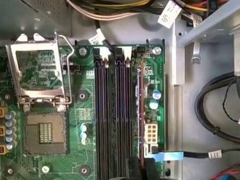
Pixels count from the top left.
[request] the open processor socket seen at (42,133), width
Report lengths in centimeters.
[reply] 4.1 centimetres.
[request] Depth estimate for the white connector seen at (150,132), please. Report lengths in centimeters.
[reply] 22.8 centimetres.
